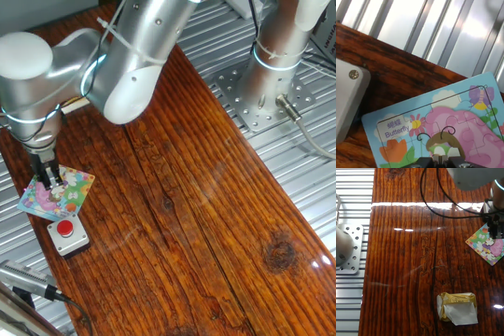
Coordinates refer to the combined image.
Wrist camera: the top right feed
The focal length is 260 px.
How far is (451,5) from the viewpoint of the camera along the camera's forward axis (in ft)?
0.947

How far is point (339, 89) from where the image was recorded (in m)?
0.217

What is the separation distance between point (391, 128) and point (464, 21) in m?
0.139

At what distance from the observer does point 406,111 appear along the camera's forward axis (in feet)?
0.914

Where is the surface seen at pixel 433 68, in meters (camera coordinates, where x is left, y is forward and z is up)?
(-0.015, 0.284, 0.017)

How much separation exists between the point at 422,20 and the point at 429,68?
0.053 metres

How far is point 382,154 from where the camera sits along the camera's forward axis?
27.8 cm

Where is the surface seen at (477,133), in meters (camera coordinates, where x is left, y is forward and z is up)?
(-0.061, 0.275, -0.053)

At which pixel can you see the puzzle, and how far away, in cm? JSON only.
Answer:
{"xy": [443, 130], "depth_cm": 27.6}

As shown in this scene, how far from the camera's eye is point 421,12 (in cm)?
28.9

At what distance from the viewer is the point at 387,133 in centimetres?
27.9

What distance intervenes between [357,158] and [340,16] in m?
0.152

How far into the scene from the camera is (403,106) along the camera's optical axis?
0.916ft

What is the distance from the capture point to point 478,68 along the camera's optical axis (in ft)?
0.934

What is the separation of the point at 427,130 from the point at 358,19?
0.139m
